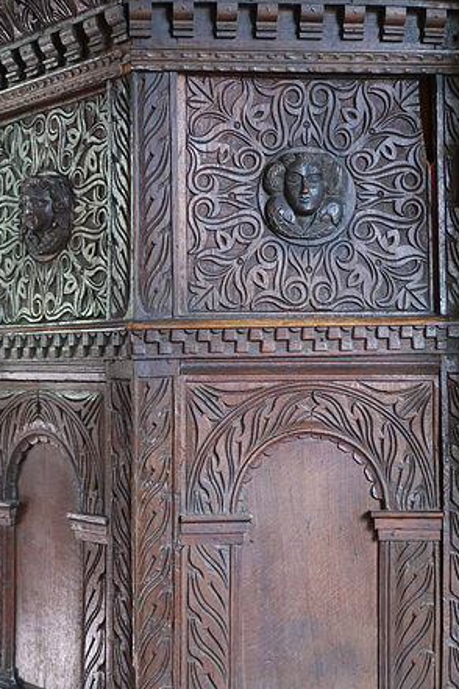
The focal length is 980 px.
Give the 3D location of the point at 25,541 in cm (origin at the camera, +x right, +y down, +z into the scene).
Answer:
(-39, 37, 186)

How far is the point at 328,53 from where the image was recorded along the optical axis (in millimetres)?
1646

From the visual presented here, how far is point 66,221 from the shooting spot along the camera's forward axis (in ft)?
5.88

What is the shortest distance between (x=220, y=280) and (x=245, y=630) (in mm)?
584

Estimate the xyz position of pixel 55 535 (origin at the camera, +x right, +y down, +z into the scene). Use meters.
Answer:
(-0.32, 0.35, 1.80)

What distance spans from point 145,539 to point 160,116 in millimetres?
699

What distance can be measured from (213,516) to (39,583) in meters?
0.42

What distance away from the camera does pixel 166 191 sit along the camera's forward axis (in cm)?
163

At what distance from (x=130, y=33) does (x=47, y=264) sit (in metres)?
0.46

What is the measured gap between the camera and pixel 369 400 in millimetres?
1644

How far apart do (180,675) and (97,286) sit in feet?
2.19

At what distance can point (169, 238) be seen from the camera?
162 centimetres

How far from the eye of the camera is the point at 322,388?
1635mm

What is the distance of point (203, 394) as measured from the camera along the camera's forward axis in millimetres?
1624

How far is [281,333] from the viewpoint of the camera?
1614 millimetres

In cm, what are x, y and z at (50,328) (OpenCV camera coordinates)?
(-32, -3, 176)

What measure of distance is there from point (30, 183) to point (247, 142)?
448 mm

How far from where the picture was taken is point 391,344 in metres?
1.63
